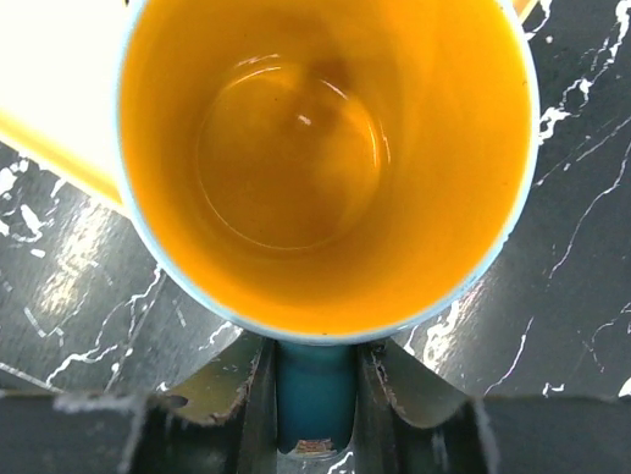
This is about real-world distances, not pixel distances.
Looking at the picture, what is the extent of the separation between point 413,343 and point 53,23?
0.225 metres

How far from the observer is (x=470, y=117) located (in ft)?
0.367

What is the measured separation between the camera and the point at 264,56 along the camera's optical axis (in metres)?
0.160

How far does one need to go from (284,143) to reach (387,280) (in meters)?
0.084

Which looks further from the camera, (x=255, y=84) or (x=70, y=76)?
(x=70, y=76)

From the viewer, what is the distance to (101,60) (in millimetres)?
215

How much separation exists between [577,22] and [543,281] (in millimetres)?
124

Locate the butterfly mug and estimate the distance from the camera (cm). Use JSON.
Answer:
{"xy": [324, 137], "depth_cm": 18.4}

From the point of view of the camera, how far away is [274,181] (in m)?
0.181

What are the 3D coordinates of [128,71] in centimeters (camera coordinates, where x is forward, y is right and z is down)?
(8.9, -3.4, -3.0)

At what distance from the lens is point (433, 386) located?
82 millimetres

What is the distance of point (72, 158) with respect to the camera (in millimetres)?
220

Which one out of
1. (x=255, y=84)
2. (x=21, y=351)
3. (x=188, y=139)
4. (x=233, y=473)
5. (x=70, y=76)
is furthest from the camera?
(x=21, y=351)

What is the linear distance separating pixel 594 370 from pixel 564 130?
0.422 ft

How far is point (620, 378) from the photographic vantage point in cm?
25.1

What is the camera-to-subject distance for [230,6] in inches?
4.45

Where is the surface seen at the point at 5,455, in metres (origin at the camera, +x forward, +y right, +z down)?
(0.032, -0.021, 0.015)

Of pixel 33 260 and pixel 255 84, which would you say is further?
pixel 33 260
